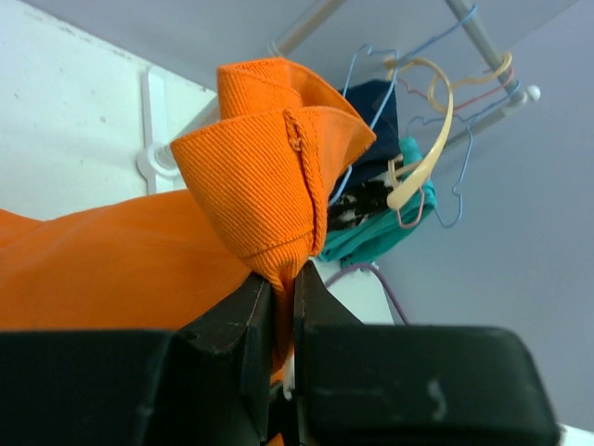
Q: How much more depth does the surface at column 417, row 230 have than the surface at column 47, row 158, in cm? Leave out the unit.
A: 44.8
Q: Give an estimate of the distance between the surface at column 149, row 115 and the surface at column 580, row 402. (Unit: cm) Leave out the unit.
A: 87.3
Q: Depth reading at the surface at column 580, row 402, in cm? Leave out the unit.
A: 63.1
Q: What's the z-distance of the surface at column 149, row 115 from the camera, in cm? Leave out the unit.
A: 55.6
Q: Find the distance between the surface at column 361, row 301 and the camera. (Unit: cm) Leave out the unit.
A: 78.7
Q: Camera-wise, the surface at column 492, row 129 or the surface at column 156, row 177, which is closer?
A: surface at column 156, row 177
